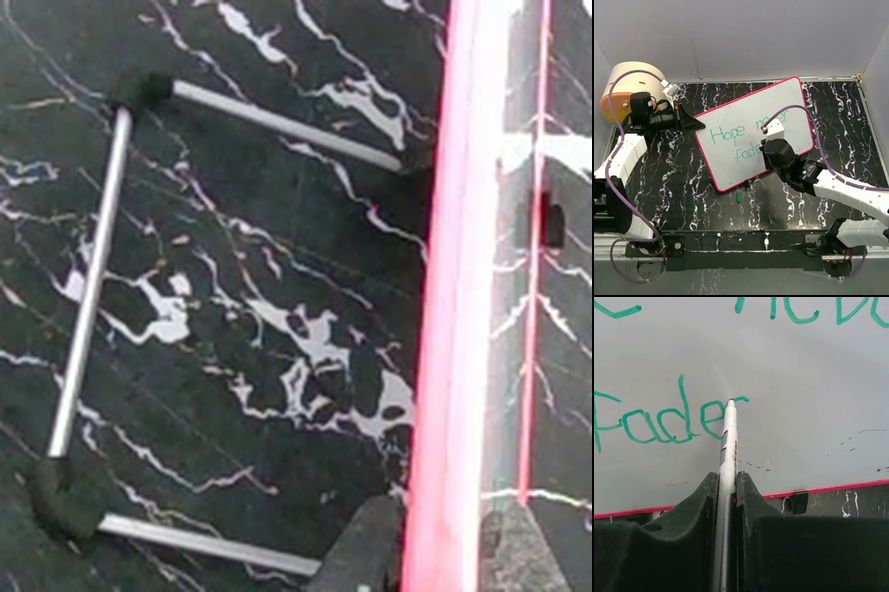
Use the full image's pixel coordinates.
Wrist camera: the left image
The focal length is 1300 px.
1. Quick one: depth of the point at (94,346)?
15.2 inches
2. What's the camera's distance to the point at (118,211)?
16.1 inches
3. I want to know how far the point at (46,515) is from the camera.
14.0 inches
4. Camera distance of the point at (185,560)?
14.6 inches
